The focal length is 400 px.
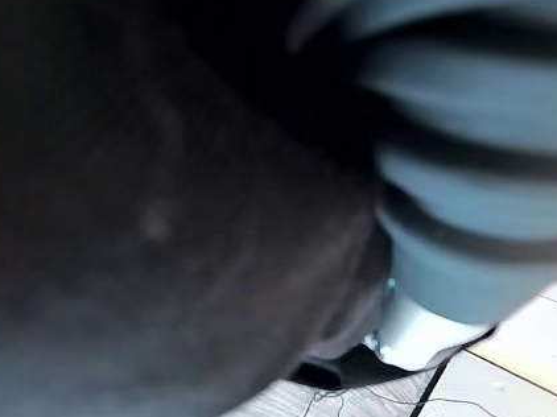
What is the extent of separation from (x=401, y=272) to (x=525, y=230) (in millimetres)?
30

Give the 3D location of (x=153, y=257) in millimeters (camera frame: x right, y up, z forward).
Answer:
(-19, -8, 61)

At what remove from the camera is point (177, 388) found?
2.68 inches

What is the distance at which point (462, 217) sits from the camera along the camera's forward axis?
0.084 metres

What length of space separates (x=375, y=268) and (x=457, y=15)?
0.055 m

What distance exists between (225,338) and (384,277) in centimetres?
5.0

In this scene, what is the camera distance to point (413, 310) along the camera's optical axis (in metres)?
0.113

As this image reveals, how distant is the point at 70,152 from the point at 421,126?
0.060m

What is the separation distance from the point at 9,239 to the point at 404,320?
0.100 metres

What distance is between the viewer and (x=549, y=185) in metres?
0.073

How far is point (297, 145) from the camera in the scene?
72 millimetres

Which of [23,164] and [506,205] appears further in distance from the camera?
[506,205]

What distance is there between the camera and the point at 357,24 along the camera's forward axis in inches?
2.82

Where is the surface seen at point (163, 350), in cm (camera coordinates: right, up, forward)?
(-1.9, -2.3, 6.4)

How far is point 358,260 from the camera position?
0.280ft

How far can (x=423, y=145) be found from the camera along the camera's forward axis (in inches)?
3.07

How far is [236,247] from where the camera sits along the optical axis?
6.6 centimetres

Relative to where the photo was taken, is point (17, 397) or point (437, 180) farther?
point (437, 180)

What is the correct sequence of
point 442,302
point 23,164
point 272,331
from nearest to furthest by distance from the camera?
1. point 23,164
2. point 272,331
3. point 442,302

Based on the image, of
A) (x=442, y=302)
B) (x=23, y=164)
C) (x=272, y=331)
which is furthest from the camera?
(x=442, y=302)

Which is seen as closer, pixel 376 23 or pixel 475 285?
pixel 376 23

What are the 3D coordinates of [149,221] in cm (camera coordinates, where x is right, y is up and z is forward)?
(-1.9, -0.2, 6.0)
